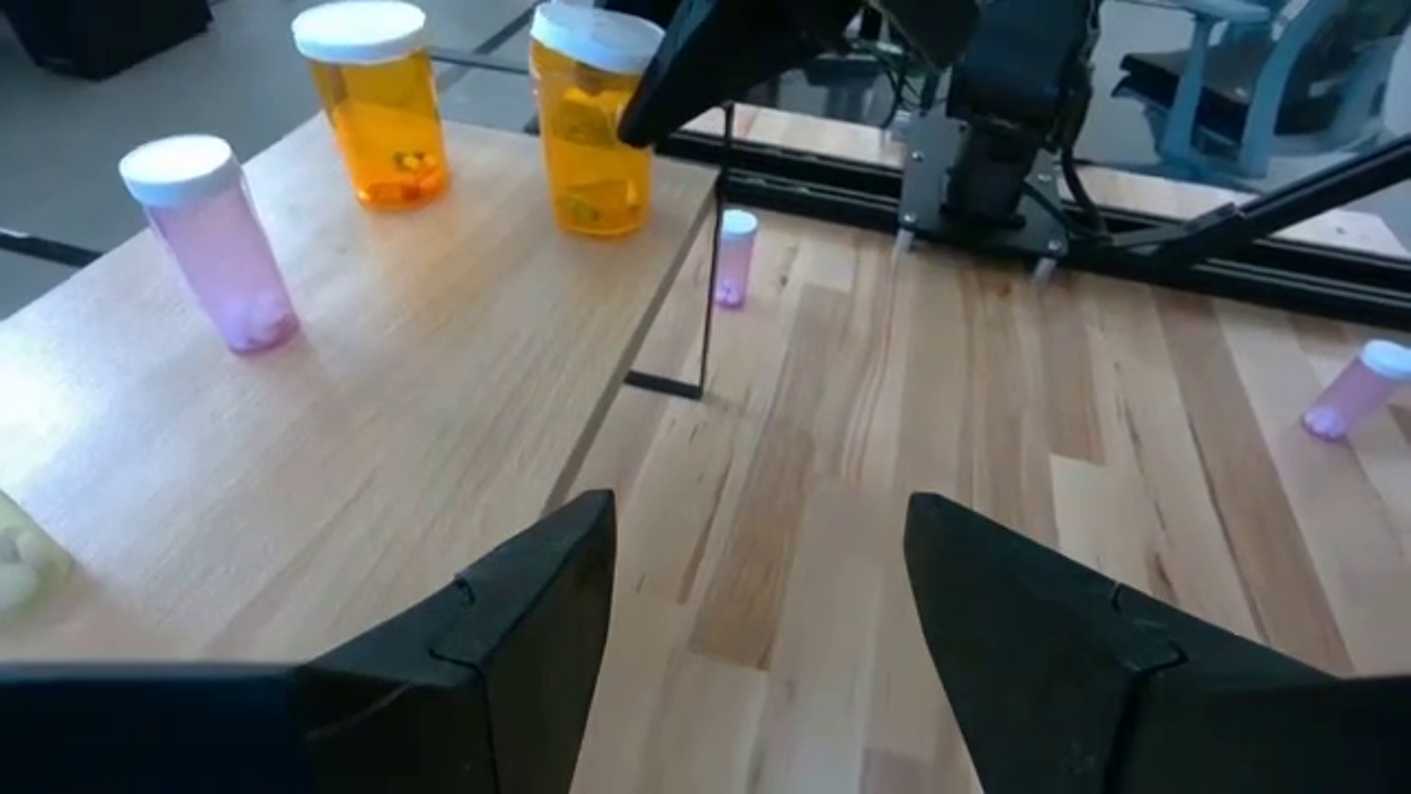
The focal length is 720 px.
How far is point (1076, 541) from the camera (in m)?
0.373
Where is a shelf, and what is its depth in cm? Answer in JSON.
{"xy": [400, 420], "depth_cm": 21.0}
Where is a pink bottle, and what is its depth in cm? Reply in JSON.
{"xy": [212, 239], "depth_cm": 19.9}
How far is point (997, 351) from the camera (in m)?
0.474
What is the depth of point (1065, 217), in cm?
53.9
